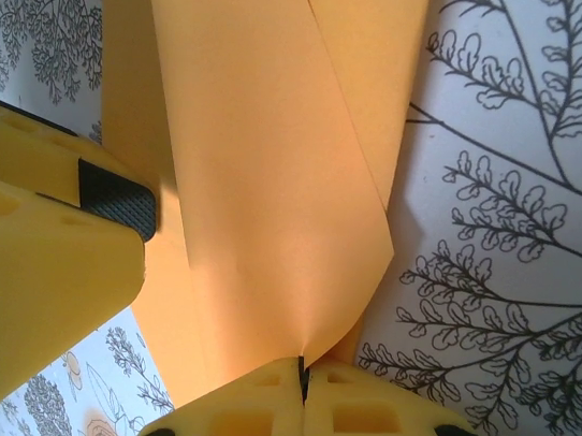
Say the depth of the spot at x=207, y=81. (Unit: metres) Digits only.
0.088

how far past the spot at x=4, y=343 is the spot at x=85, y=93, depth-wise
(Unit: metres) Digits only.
0.064

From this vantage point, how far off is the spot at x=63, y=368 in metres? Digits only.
0.188

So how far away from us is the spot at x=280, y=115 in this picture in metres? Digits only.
0.081

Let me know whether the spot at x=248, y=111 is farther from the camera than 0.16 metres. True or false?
false

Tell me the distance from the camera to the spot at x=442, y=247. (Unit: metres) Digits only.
0.071

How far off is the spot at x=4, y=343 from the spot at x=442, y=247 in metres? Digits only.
0.073

